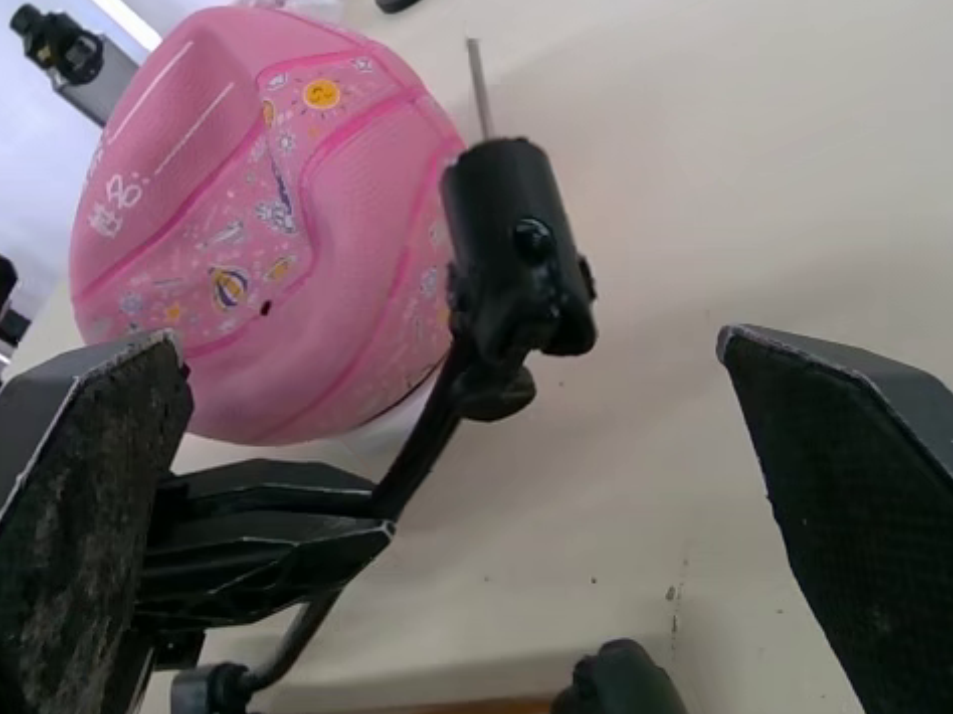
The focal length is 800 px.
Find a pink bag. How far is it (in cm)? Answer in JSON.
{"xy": [262, 218], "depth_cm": 30.0}
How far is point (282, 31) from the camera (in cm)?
27.4
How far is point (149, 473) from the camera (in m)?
0.09
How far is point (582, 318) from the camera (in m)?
0.12
